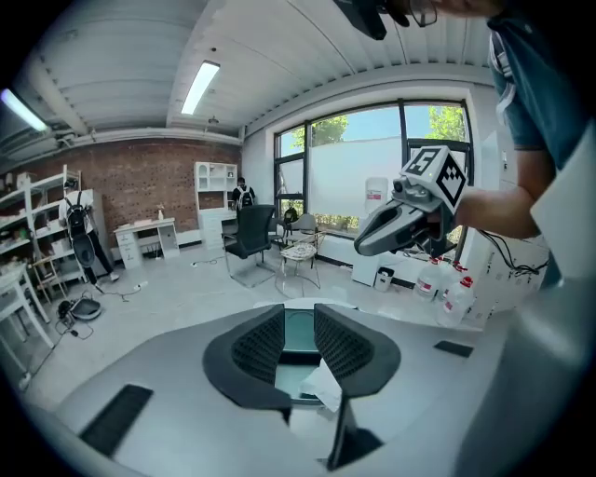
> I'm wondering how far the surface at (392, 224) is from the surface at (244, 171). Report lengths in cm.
461.6
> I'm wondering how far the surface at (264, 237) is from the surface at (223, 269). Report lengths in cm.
101.2
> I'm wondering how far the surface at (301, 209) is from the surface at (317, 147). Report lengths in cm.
145.7
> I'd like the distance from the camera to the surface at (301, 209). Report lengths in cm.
339.2
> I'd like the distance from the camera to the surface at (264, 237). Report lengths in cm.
196.2
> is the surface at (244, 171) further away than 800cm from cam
No.
